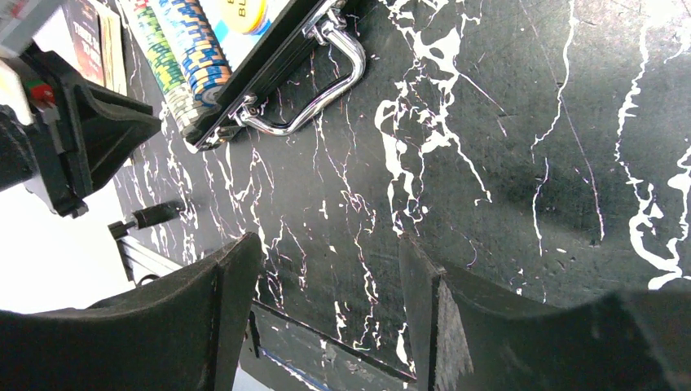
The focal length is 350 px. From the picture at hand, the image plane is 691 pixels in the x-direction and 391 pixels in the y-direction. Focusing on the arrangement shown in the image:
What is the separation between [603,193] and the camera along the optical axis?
6.51 inches

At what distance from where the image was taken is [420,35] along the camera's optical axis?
0.199m

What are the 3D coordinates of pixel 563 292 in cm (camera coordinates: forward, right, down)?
(19.0, 11.8, 5.0)

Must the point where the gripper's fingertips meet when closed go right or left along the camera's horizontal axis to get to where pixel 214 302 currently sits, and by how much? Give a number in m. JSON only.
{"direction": "left", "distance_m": 0.029}

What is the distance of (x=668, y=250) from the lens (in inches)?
6.14

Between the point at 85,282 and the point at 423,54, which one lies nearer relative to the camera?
the point at 423,54

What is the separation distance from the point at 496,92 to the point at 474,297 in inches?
5.49

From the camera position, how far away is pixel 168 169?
45.6 centimetres

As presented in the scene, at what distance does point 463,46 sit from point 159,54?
253 millimetres

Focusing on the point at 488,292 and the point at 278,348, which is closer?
the point at 488,292

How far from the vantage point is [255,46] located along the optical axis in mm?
225

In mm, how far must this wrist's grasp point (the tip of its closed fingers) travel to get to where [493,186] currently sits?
105

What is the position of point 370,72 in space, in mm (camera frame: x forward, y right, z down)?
(226, 16, -81)

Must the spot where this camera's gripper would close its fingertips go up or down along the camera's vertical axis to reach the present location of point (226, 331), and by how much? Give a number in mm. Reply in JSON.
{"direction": "down", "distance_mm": 23}

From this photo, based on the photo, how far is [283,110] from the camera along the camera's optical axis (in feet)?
0.939

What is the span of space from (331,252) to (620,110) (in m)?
0.215

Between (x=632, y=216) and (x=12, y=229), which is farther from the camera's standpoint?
(x=12, y=229)

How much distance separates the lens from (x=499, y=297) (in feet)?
0.253

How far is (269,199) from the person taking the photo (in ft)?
1.097

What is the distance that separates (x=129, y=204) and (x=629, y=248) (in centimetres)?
65.2

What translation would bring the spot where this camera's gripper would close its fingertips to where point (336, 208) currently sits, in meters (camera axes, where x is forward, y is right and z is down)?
(0.132, 0.001, -0.010)

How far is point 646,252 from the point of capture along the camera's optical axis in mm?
161

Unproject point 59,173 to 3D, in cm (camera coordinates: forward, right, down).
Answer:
(19.4, -15.9, -1.4)

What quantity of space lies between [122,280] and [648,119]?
0.814 m

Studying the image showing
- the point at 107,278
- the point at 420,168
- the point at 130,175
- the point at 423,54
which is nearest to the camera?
the point at 423,54

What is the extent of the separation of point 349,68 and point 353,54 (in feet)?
0.079

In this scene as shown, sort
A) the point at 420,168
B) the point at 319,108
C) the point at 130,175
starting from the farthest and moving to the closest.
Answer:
the point at 130,175 > the point at 319,108 > the point at 420,168
